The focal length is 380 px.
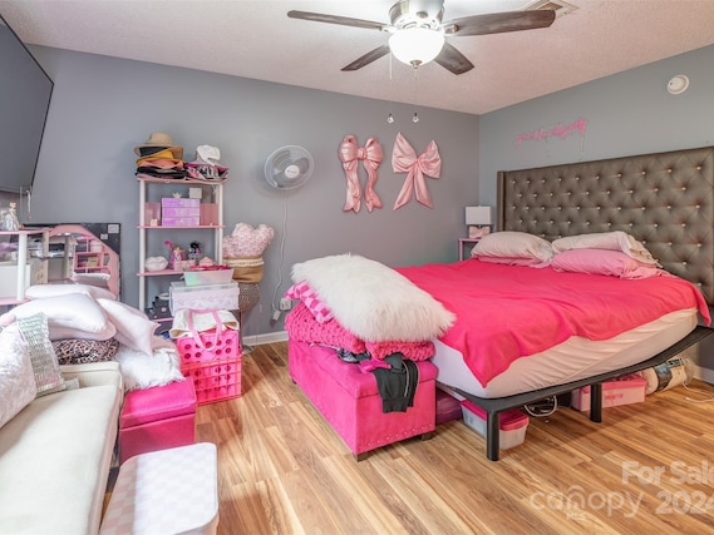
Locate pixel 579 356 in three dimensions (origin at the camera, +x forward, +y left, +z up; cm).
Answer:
(187, -108, -43)

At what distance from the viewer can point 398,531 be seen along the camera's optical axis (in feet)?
4.48

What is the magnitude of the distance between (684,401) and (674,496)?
3.80ft

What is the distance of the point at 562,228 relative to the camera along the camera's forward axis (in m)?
3.55

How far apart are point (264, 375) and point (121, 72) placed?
2.50 meters

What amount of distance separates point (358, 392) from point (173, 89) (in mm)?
2776

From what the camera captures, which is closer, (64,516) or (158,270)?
(64,516)

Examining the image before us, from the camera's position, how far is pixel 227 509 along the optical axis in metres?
1.46

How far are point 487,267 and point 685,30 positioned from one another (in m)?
1.99

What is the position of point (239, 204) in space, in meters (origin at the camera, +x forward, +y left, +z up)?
(3.28, 1.02, 0.54)

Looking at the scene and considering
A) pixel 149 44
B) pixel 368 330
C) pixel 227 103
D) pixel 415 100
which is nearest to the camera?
pixel 368 330

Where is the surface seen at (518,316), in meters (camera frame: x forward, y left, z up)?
(1.75, -0.73, -0.22)

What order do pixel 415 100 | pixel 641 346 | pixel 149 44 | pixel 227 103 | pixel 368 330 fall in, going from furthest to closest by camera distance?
pixel 415 100
pixel 227 103
pixel 149 44
pixel 641 346
pixel 368 330

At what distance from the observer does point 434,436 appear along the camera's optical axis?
6.53 feet

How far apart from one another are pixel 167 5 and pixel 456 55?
5.44 ft

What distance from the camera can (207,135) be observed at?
3.15 m

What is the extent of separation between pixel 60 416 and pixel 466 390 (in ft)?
5.11

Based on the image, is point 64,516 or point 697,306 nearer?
point 64,516

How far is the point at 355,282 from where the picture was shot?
1954mm

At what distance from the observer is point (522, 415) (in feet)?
6.36

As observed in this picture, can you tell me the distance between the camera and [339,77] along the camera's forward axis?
126 inches

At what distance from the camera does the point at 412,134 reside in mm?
4023

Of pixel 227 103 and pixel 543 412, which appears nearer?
pixel 543 412
